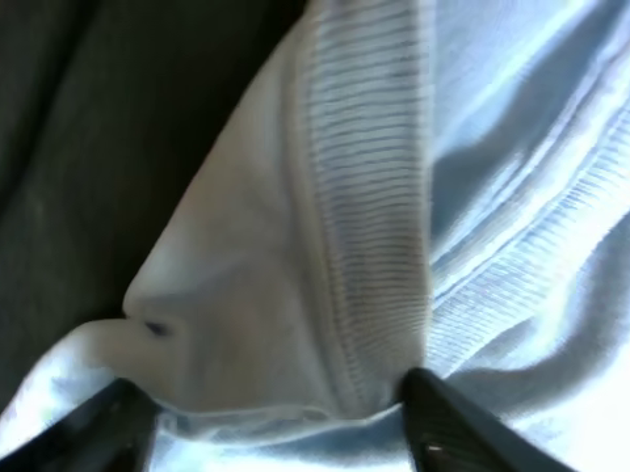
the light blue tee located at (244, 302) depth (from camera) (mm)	90
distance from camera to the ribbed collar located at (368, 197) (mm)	83
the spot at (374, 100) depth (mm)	77
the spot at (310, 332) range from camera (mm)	90
